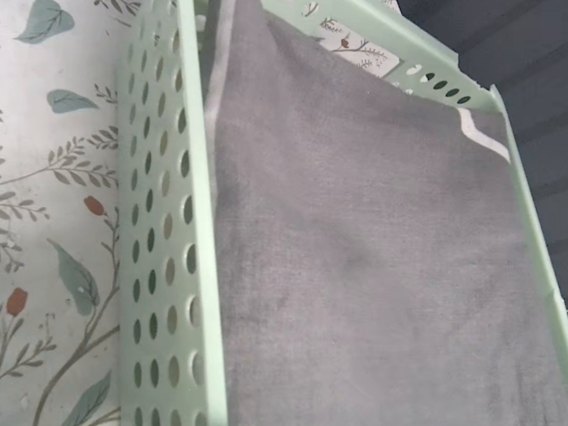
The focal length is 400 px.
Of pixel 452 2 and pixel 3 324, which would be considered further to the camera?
pixel 452 2

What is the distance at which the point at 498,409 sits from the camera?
20.8cm

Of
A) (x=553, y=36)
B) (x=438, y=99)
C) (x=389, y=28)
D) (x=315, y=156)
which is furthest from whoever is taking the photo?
(x=553, y=36)

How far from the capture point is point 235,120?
15.7 cm

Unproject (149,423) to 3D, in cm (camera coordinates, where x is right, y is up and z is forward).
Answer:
(-4.4, -6.4, 12.1)

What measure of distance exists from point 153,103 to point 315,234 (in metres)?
0.08

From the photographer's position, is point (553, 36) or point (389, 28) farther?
point (553, 36)

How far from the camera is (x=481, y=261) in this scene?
0.800 feet

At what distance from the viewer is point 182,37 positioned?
0.405 ft

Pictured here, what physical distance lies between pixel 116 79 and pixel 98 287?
0.321 feet

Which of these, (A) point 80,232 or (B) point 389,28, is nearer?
(A) point 80,232

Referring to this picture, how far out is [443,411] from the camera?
184mm

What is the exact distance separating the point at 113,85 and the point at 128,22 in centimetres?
4.1

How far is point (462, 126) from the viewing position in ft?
0.95

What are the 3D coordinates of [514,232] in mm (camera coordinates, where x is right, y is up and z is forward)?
(128, -12, 255)

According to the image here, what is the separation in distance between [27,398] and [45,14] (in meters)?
0.16

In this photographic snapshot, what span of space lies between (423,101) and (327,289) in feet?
0.51

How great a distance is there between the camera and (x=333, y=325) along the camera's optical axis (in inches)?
6.21

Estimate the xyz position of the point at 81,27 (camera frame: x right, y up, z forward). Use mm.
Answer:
(-101, 86, 191)

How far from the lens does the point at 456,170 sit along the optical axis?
0.873ft

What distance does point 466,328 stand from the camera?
0.713 ft

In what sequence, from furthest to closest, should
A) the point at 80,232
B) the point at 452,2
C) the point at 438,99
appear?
the point at 452,2, the point at 438,99, the point at 80,232

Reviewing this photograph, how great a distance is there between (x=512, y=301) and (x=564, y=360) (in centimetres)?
3.4
